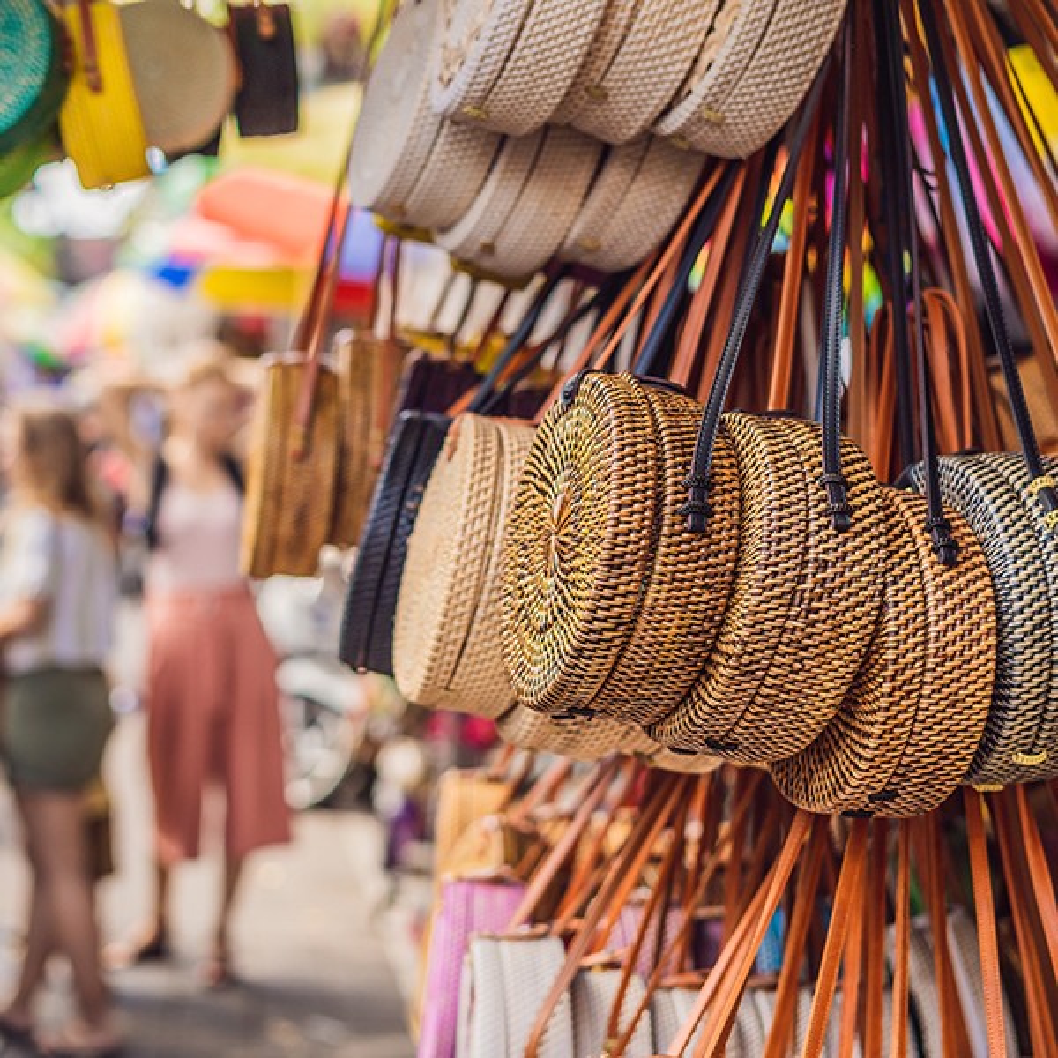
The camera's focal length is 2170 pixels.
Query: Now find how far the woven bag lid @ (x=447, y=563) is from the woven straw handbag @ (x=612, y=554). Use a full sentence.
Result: The direct distance between the woven straw handbag @ (x=612, y=554) and the woven bag lid @ (x=447, y=563) works out to 0.27 meters.
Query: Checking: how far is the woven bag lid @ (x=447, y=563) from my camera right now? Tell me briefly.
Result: The depth of the woven bag lid @ (x=447, y=563) is 1.47 meters.
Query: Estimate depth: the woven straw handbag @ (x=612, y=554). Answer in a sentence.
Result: The distance from the camera to the woven straw handbag @ (x=612, y=554) comes out to 1.22 meters.
